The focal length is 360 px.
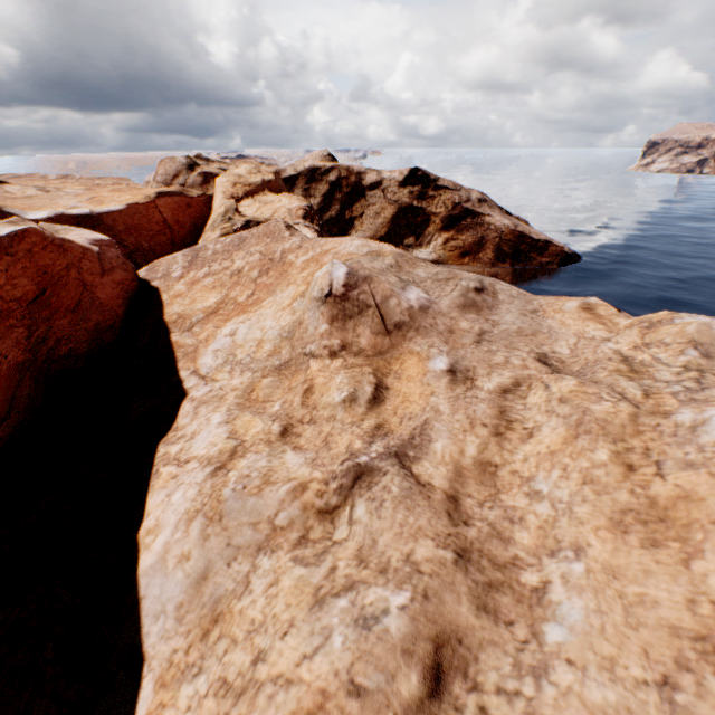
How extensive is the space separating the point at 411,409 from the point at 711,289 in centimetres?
4063

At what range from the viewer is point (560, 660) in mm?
5719

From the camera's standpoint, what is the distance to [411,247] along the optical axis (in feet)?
139

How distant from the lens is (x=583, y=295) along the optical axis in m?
33.2

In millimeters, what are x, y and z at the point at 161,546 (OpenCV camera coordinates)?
(-4777, 4614, 8711)

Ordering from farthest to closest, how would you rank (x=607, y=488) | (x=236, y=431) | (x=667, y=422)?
(x=236, y=431)
(x=667, y=422)
(x=607, y=488)

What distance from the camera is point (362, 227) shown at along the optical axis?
43.1 m

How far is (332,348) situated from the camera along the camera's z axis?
12.9 meters

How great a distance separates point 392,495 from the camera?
845cm

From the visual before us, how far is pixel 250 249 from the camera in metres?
19.6

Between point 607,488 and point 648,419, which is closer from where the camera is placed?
point 607,488

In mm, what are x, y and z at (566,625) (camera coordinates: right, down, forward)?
(3591, 4587, 6129)

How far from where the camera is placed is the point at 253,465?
10.0 m

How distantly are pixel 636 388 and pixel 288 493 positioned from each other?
9.79 m

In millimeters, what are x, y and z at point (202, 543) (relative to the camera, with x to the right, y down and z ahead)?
(-3706, 4455, 8562)

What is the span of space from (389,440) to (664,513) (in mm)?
6057

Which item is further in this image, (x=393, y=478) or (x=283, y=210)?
(x=283, y=210)

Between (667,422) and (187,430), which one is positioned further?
(187,430)

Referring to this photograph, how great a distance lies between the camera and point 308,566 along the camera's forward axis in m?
7.63

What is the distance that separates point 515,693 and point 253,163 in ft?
238

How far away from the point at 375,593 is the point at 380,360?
7.09 m

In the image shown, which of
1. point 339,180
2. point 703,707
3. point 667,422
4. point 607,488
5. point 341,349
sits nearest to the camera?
point 703,707

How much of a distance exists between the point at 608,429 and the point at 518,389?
2.55 meters
